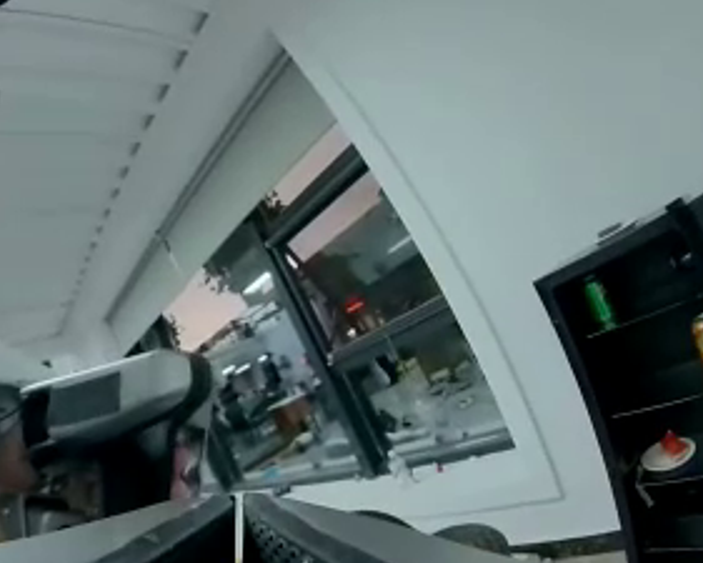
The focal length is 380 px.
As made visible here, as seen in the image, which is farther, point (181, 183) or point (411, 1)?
point (181, 183)

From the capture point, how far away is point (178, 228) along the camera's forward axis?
2444 millimetres

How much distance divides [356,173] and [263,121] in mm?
613

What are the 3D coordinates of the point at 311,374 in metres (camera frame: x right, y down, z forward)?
(-0.216, 0.529, 2.132)

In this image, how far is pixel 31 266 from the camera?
2331 millimetres

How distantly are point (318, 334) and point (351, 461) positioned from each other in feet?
2.572

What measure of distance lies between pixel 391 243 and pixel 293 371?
96.4 cm

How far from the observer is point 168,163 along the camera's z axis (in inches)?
82.46

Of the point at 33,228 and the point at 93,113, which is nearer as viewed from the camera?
the point at 93,113

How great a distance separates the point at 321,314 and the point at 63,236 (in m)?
2.091

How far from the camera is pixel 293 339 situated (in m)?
2.147

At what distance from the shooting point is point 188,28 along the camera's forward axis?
1.695m

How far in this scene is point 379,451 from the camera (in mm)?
1966

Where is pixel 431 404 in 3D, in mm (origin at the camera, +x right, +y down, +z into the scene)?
(401, 580, 1826)

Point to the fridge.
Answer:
(696, 406)

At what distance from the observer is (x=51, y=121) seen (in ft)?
5.120

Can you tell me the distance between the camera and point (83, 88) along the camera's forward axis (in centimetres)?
156.3
